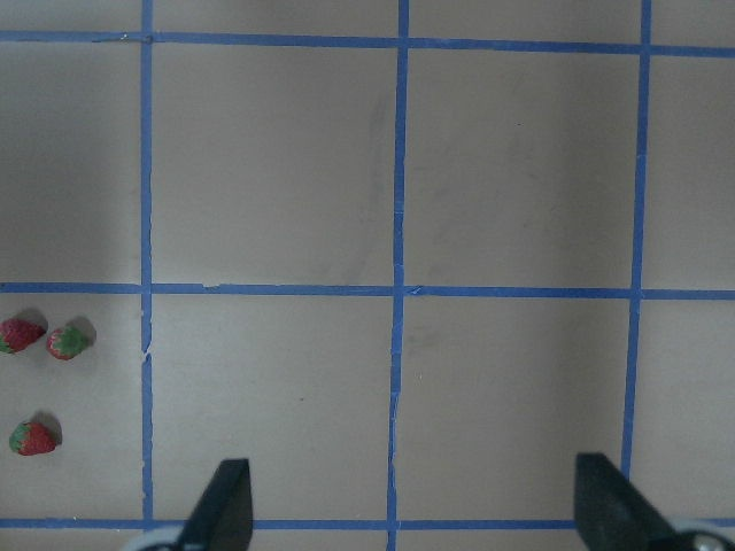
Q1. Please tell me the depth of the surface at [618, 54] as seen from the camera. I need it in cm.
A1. 51.4

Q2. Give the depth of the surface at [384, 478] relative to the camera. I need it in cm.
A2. 53.6

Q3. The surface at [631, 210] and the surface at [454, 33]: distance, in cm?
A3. 24.4

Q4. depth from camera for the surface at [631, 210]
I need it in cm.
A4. 52.5

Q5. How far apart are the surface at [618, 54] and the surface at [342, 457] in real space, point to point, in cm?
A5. 47.8

